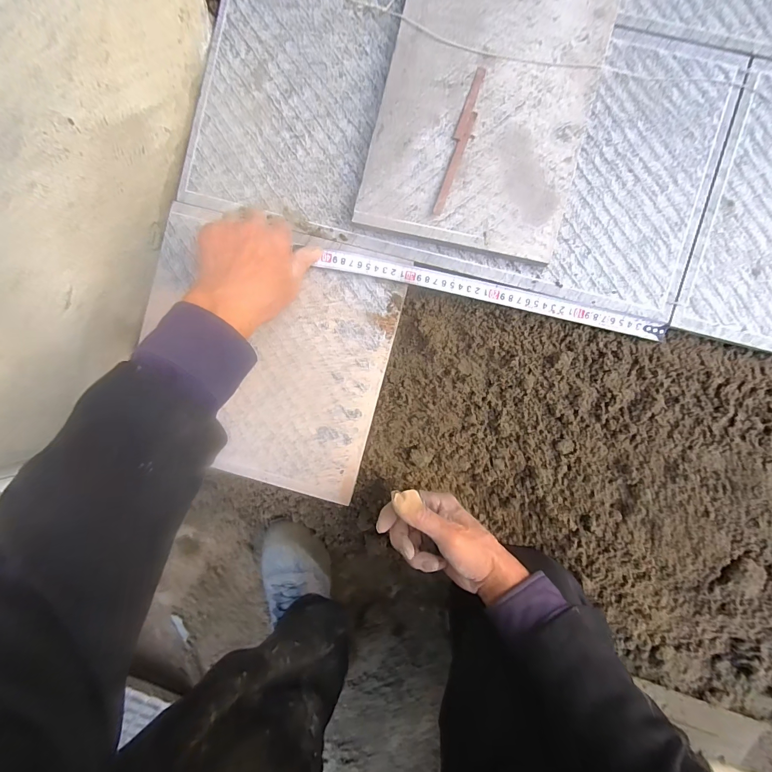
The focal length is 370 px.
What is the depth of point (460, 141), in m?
0.396
